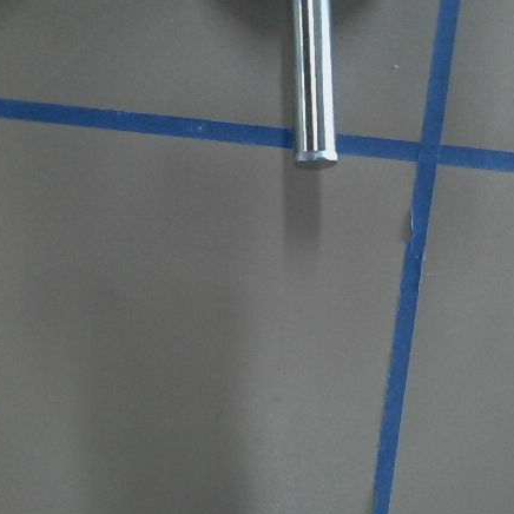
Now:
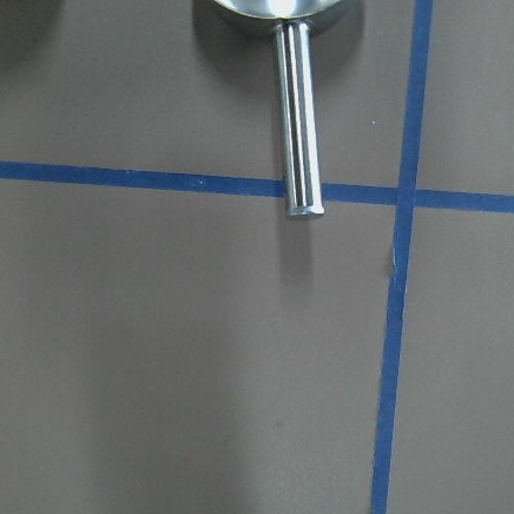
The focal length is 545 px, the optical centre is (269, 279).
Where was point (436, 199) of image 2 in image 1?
[463, 157]
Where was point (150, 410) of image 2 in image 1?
[135, 379]
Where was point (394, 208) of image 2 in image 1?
[415, 164]
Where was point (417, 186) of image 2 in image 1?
[442, 141]
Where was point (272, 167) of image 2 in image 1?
[281, 113]
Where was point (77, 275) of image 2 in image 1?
[59, 227]
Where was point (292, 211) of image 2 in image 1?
[301, 156]
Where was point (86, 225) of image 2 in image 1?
[71, 172]
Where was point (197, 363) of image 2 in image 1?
[189, 329]
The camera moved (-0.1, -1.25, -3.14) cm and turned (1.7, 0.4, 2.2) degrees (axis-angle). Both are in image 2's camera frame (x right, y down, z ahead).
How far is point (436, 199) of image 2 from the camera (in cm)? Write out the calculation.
Same point in image 1: (463, 157)
Lens distortion: small
With the camera's turn undone = (463, 157) rotated by (-1.7, -0.4, -2.2) degrees = (453, 167)
Shift in y = 167 - 199 = -32 px
Pixels from centre = 167 - 279 = -112 px
Depth = (focal length · move down - pixels from centre · move ahead) / shift = (545 · (-1.25) - (-112) · (-3.14)) / (-32) = (-681.25 - 351.68) / (-32) = -1032.93 / (-32) = 32.3 cm
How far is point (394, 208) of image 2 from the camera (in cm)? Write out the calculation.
Same point in image 1: (415, 164)
Lens distortion: small
With the camera's turn undone = (415, 164) rotated by (-1.7, -0.4, -2.2) degrees = (406, 176)
Shift in y = 176 - 208 = -32 px
Pixels from centre = 176 - 279 = -103 px
Depth = (focal length · move down - pixels from centre · move ahead) / shift = (545 · (-1.25) - (-103) · (-3.14)) / (-32) = (-681.25 - 323.42) / (-32) = -1004.67 / (-32) = 31.4 cm
